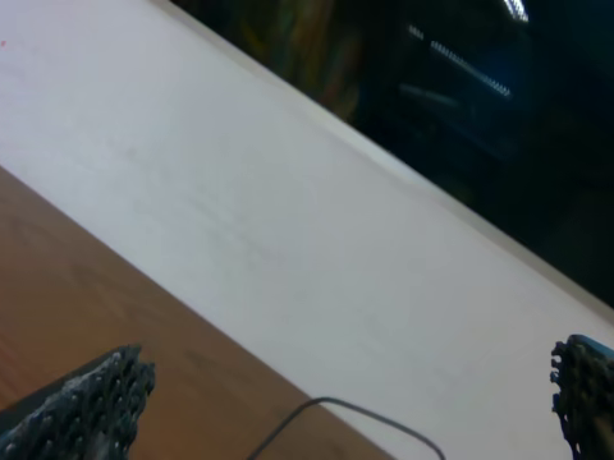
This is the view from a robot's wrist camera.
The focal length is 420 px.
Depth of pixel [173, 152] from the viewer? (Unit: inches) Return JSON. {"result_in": 26.5}
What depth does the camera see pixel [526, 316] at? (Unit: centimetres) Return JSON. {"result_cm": 59.6}
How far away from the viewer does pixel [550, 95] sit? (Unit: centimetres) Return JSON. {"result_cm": 66.2}
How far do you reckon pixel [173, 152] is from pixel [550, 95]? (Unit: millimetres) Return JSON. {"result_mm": 628}
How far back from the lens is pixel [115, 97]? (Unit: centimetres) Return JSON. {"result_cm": 68.6}
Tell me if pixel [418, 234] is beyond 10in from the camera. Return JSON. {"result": true}
